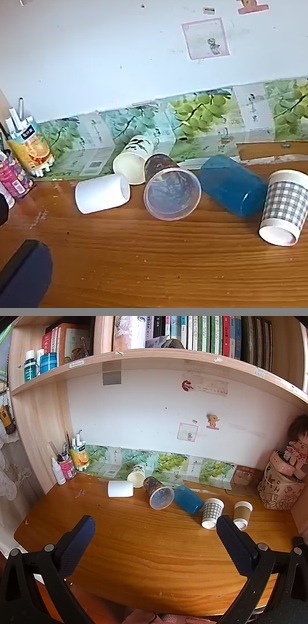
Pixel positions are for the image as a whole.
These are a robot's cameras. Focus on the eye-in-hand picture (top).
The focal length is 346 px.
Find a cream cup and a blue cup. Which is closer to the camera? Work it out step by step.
Cream cup: at (131, 166), depth ≈ 63.8 cm
Blue cup: at (231, 191), depth ≈ 50.1 cm
Depths: 50.1 < 63.8
Closer: blue cup
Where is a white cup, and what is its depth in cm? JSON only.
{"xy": [103, 194], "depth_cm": 59.8}
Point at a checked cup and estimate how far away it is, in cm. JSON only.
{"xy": [287, 208], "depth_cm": 43.1}
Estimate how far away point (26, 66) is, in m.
0.719
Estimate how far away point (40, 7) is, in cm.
61.5
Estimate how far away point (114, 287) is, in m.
0.476
